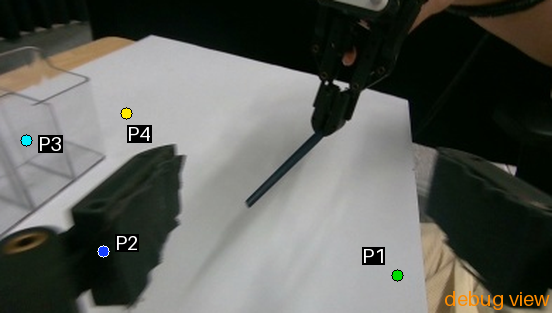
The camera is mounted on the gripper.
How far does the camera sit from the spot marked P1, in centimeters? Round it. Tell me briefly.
26 centimeters, roughly.
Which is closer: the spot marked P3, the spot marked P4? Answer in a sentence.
It looks like the spot marked P3 is nearer.
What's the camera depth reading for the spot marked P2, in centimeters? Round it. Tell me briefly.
About 6 centimeters.
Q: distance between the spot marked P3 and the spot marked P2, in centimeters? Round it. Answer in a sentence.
It comes to 22 centimeters.
